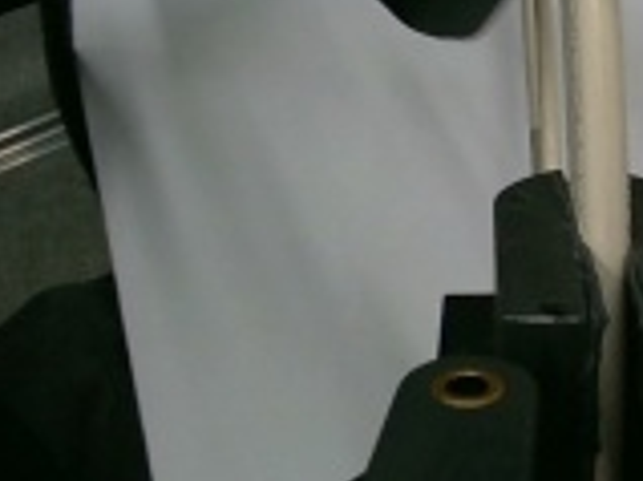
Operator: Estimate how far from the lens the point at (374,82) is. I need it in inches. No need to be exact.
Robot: ~12 in
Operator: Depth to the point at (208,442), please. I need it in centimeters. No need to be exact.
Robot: ~23 cm
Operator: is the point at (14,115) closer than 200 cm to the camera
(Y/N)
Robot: Y
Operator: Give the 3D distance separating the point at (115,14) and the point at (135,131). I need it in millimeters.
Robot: ~79 mm
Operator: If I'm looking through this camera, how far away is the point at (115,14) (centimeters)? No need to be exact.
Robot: ~38 cm
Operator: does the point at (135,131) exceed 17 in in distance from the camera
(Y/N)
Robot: N
